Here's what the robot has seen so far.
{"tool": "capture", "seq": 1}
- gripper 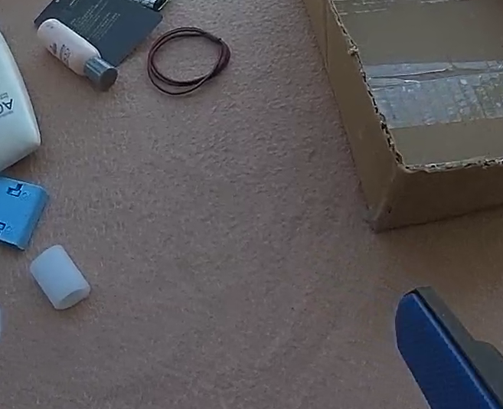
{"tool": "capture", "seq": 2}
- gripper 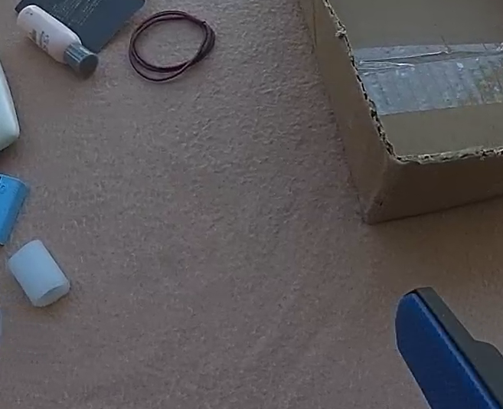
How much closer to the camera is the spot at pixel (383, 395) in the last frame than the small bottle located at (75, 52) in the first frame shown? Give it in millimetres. 81 mm
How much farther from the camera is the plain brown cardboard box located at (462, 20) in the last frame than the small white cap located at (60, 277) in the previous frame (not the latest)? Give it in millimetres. 43 mm
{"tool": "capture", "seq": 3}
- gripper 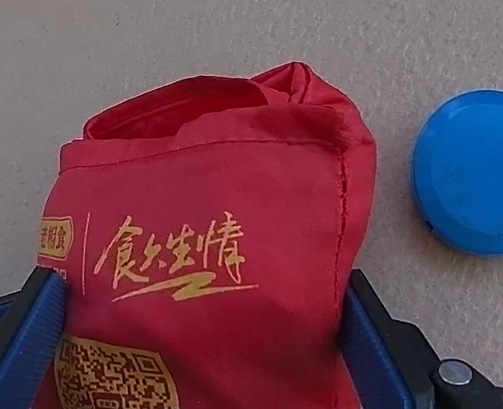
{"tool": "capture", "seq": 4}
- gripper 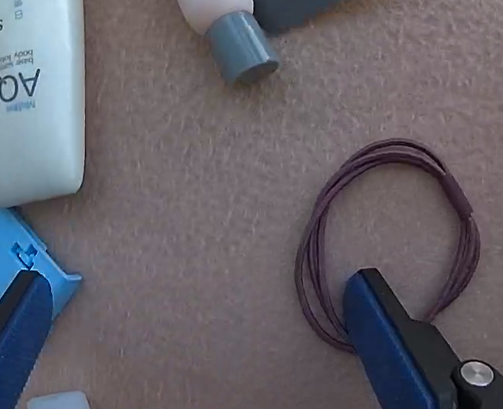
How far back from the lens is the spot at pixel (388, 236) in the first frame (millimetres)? 229 mm
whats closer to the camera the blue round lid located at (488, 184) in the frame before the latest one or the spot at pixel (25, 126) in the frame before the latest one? the blue round lid located at (488, 184) in the frame before the latest one
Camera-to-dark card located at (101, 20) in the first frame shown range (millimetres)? 296 mm
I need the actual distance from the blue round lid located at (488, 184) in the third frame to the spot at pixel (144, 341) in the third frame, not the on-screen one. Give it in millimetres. 102 mm
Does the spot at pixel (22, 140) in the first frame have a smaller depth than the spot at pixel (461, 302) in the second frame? no
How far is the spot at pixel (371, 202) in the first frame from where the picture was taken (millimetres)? 222 mm
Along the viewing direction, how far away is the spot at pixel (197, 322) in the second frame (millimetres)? 206 mm
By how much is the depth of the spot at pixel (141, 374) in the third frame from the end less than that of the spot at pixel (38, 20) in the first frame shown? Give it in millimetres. 110 mm
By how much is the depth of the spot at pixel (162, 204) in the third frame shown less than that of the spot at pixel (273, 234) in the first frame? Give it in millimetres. 129 mm
